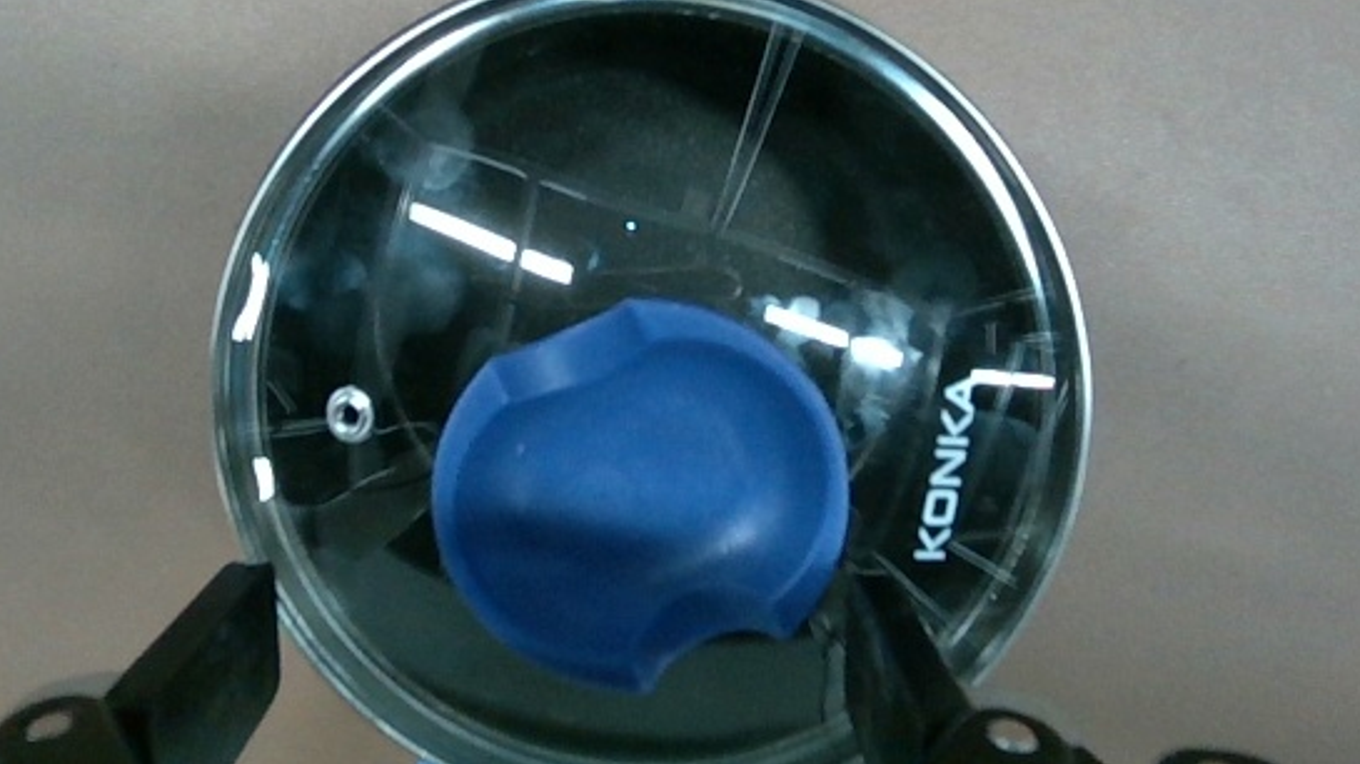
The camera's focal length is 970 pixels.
What width must the gripper clear to close on the blue knob near [640, 488]? Give it in m. Answer in a sentence.
In reality, the blue knob near [640, 488] is 0.058 m wide.
What depth does the camera see the lid near [655, 373] at? Give it in m. Answer in a sentence.
The depth at the lid near [655, 373] is 0.134 m.
From where this photo was taken, how far away is the blue knob near [640, 488]? Give it in m. Answer in a sentence.
The range from the camera to the blue knob near [640, 488] is 0.137 m.
